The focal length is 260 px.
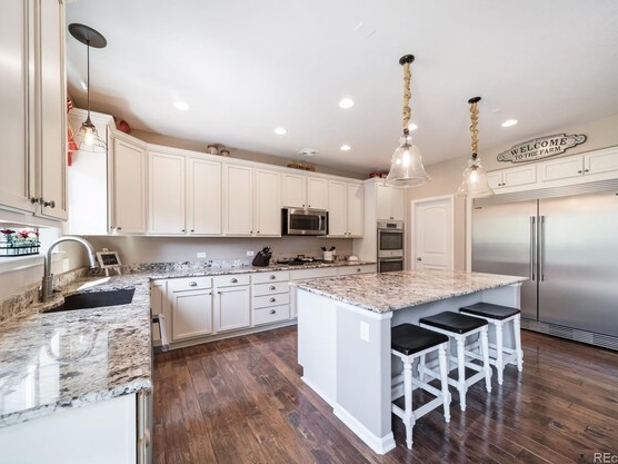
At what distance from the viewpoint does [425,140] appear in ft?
11.7

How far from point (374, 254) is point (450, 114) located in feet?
8.46

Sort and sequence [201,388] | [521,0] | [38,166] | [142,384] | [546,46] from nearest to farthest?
[142,384] < [38,166] < [521,0] < [546,46] < [201,388]

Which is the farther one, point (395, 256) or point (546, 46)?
point (395, 256)

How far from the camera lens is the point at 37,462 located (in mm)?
691

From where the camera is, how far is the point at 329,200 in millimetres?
4495

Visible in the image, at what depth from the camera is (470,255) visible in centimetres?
405

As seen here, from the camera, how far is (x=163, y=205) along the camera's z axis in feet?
10.4

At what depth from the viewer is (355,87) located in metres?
2.32

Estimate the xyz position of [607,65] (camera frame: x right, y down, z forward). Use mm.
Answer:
(2319, -1296, 2005)

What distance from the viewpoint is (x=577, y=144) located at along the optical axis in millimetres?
3087

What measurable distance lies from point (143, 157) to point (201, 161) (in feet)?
2.11

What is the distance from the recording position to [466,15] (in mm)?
1553

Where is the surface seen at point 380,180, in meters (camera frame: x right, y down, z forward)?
(1.28, -0.91, 4.62)

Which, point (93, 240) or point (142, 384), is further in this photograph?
point (93, 240)

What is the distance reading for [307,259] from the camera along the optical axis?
4437mm

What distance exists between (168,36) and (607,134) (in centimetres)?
442

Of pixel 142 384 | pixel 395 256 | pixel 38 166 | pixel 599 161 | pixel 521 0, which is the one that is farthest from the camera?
pixel 395 256

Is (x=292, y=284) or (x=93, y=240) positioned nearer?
(x=292, y=284)

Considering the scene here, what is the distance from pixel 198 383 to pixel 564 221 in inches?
174

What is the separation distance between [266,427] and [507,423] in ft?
5.43

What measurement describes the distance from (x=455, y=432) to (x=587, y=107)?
3350 mm

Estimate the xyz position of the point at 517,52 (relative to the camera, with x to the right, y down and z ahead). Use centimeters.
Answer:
(151, -129, 187)
